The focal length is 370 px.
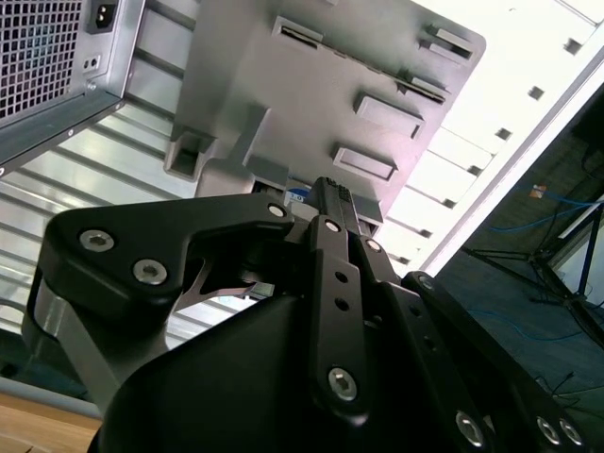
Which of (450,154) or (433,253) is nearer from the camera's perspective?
(450,154)

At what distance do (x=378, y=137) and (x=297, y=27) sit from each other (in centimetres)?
11.3

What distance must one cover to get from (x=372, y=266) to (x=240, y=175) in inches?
4.50

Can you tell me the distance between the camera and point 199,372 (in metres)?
0.06

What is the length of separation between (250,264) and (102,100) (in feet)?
0.84

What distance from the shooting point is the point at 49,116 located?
0.792ft

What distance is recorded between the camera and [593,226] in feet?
3.61

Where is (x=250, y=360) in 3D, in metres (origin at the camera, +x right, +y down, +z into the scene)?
(-0.009, 0.025, 0.068)

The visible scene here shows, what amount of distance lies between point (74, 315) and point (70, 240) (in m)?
0.01

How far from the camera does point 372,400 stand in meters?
0.07

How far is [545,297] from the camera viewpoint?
1488 millimetres

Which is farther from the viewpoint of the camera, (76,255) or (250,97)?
(250,97)

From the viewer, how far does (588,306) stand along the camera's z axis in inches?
39.89

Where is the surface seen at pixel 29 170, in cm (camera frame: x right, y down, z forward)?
(-27.0, -5.4, 36.7)

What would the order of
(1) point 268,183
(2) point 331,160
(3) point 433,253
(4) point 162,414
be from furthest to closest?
(3) point 433,253 > (2) point 331,160 > (1) point 268,183 > (4) point 162,414

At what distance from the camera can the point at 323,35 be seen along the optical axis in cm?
28.8

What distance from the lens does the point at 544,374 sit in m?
1.74

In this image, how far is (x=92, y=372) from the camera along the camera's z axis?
0.227 feet

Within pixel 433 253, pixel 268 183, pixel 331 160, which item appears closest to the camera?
pixel 268 183

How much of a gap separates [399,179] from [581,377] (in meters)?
2.02

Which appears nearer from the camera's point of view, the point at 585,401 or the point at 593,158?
the point at 593,158

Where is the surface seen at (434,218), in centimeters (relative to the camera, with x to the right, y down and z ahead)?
(13.6, -0.6, 38.0)

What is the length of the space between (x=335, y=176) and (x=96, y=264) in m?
0.29
